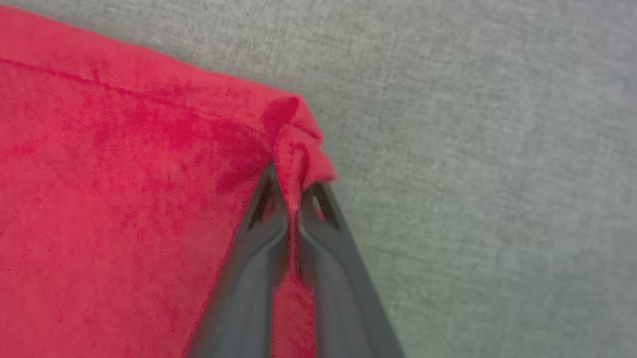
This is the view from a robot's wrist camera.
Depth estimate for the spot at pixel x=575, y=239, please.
4.9 in
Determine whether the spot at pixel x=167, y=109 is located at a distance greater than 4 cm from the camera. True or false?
true
